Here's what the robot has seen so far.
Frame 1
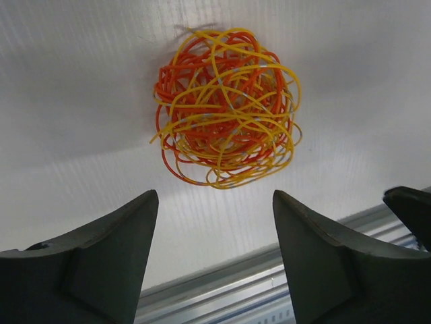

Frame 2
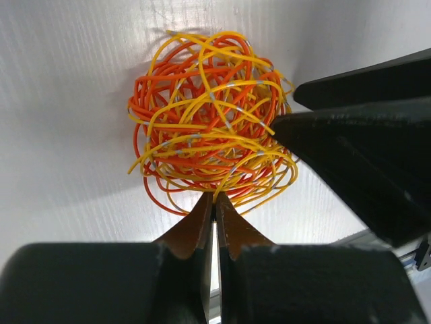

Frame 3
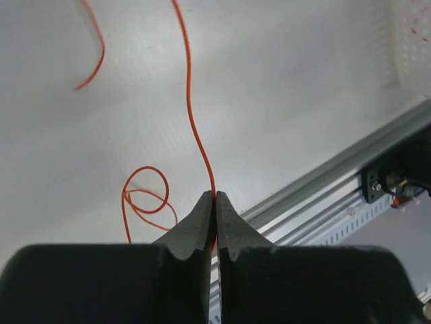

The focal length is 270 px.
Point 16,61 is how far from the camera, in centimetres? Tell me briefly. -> The distance from the camera to point 16,61 is 18.7 cm.
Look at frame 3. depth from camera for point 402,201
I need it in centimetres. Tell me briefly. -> Seen from the camera, point 402,201 lies at a depth of 47.1 cm.
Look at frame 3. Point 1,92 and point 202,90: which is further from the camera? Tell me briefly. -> Between point 1,92 and point 202,90, the one lying at greater depth is point 202,90.
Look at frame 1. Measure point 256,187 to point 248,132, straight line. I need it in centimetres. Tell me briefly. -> Going straight from point 256,187 to point 248,132 covers 7.9 cm.
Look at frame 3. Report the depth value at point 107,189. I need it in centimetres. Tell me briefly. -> The z-distance from the camera to point 107,189 is 24.8 cm.
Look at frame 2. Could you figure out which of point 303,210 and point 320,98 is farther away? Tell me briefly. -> Seen from the camera, of point 303,210 and point 320,98 the further one is point 303,210.
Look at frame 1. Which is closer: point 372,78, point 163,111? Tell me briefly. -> For point 372,78 versus point 163,111, closer to the camera is point 163,111.
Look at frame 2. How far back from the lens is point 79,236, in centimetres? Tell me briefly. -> The distance between the lens and point 79,236 is 15.3 cm.
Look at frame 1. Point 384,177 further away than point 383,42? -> Yes
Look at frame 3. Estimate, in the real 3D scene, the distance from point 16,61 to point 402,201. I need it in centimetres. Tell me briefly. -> From point 16,61 to point 402,201 it is 57.3 cm.
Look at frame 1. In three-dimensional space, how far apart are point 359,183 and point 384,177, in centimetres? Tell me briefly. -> Point 359,183 and point 384,177 sit about 3.3 cm from each other.
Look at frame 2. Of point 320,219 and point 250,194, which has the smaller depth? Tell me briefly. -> In the comparison between point 320,219 and point 250,194, the closer to the camera is point 250,194.
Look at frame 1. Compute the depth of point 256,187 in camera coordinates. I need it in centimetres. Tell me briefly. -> Point 256,187 sits 22.3 cm from the camera.
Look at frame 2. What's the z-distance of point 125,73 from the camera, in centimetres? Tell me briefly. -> Measured from the camera, point 125,73 is 12.4 cm away.
